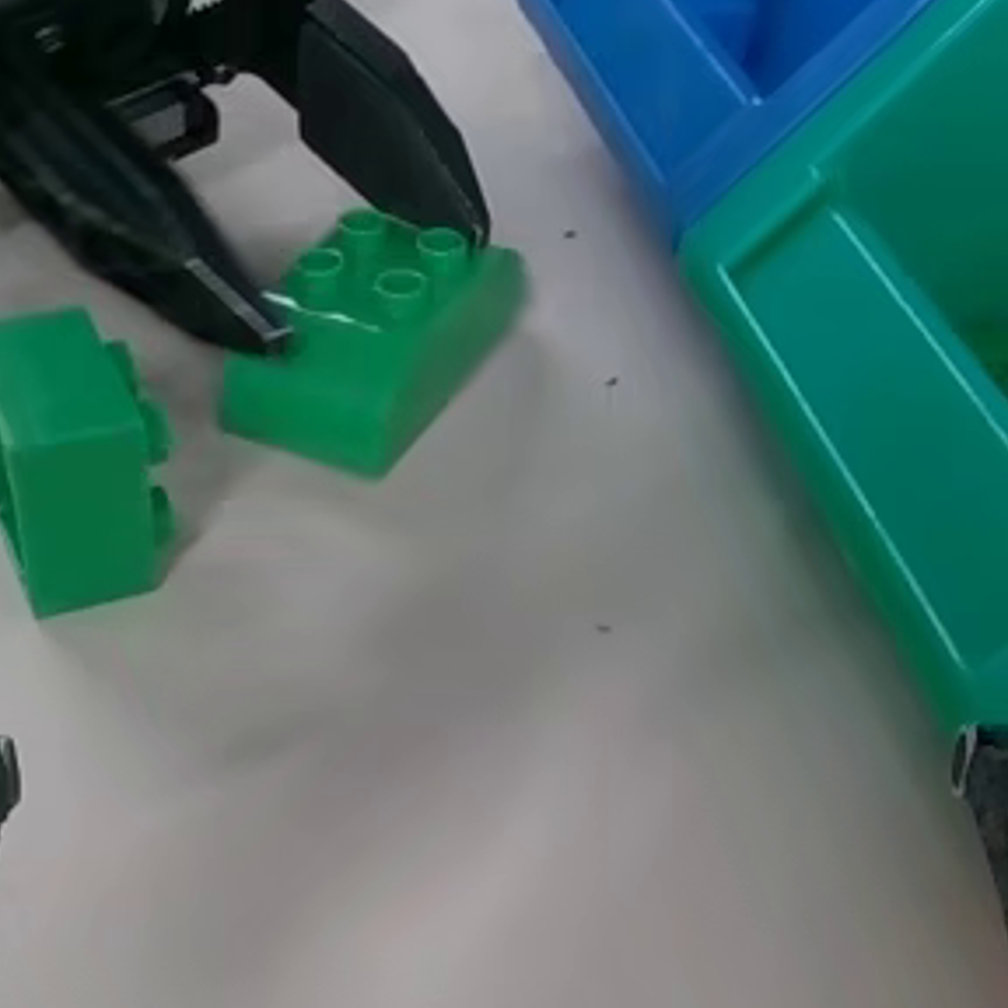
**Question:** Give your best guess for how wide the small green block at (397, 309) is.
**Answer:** 3.6 centimetres

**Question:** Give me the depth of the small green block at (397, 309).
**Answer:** 24.2 centimetres

